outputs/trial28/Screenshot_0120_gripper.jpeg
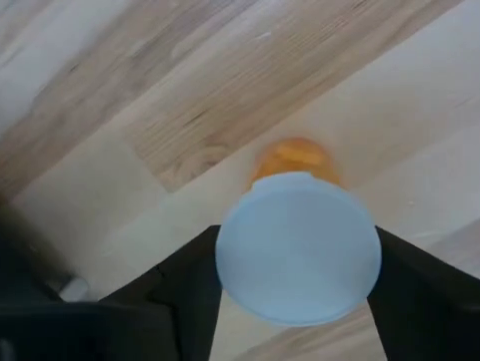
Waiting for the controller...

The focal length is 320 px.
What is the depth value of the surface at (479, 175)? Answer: 135 millimeters
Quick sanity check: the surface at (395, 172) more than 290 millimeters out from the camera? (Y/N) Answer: N
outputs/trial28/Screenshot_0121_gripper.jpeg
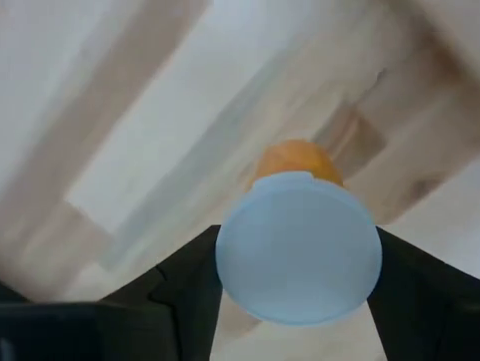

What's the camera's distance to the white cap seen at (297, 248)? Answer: 82 millimeters
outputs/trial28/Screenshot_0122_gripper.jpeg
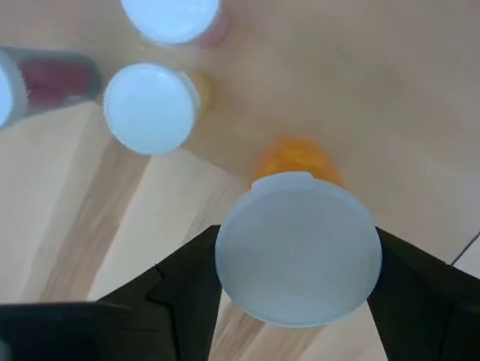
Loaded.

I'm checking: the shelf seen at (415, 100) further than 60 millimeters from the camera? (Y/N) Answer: Y
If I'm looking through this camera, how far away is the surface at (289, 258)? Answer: 83 millimeters
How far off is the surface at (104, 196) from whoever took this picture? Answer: 222 millimeters
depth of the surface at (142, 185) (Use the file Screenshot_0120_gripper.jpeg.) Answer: 159 millimeters
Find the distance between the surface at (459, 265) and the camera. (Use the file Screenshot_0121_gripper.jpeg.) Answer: 216 millimeters
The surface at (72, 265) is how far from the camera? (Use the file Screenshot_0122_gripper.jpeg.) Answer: 242 millimeters
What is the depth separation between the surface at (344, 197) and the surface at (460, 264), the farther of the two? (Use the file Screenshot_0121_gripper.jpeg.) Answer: 136 millimeters
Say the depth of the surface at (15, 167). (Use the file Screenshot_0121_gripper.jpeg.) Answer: 234 millimeters
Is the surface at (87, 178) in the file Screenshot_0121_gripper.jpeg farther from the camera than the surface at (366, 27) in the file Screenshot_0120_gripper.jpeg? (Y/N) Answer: Y
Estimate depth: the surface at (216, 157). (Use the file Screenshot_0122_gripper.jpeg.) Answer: 163 millimeters
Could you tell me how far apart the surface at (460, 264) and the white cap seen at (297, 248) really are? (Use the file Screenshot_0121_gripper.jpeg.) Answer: 197 millimeters
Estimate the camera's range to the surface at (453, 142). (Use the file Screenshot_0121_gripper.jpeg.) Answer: 187 millimeters
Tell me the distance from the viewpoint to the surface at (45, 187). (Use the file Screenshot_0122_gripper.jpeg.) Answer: 221 millimeters
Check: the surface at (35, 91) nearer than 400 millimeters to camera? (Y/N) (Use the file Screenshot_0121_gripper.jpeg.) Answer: Y
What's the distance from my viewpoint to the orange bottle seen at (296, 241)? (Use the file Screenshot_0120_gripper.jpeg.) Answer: 81 millimeters
